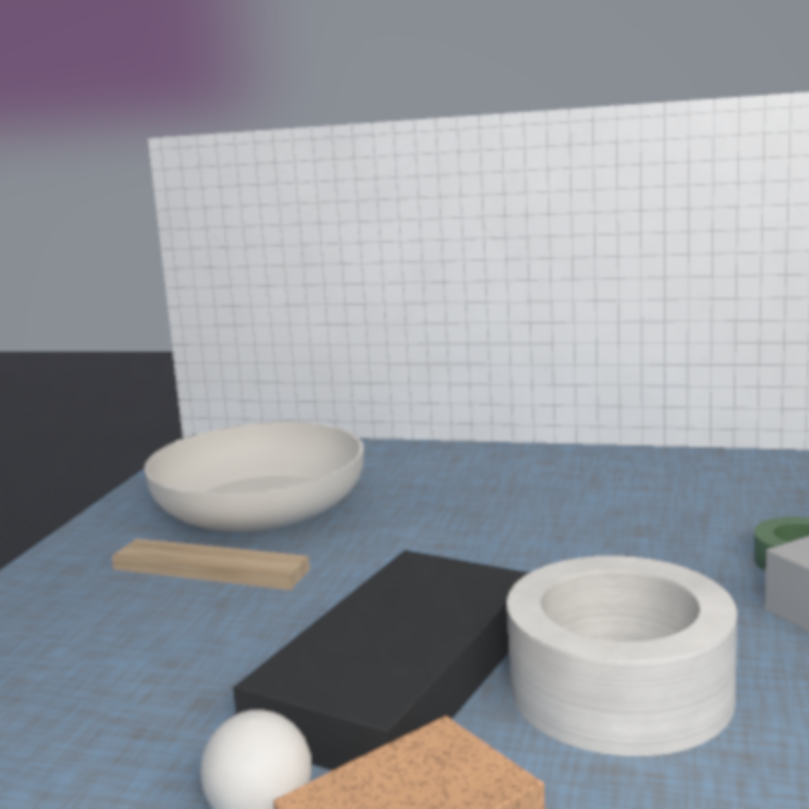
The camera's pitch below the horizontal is 16°.
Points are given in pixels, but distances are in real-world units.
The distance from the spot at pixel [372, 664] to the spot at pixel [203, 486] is 354 mm.
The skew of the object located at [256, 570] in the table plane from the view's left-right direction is 19°.
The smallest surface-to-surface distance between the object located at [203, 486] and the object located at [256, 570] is 18 mm.
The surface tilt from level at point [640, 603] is 90°.
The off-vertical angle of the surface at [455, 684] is 0°.
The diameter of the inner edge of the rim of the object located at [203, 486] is 160 mm.
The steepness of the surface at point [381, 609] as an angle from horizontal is 0°.
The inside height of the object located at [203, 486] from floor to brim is 38 mm.
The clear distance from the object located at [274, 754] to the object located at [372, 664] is 15 mm.
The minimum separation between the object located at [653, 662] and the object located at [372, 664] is 10 mm.
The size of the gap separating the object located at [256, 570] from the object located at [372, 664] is 71 mm.
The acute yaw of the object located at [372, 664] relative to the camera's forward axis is 30°.
